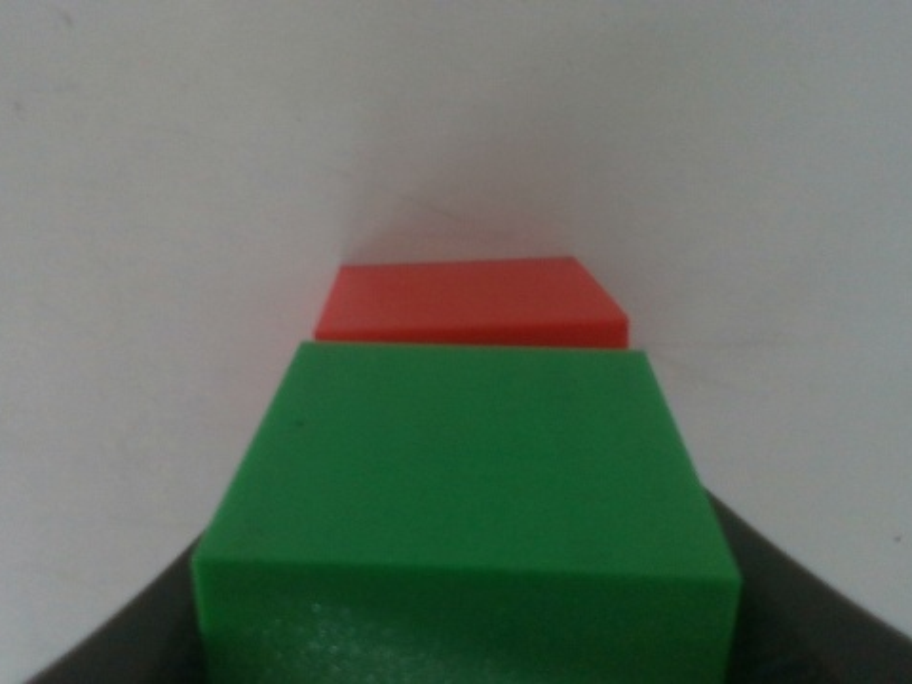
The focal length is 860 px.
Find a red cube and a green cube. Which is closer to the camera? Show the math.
Red cube: pixel (472, 303), depth ≈ 15.5 cm
Green cube: pixel (468, 498), depth ≈ 9.3 cm
Compare the depths: 9.3 < 15.5
Answer: green cube
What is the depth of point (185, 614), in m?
0.085
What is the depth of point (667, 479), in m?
0.100
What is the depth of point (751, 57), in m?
0.172
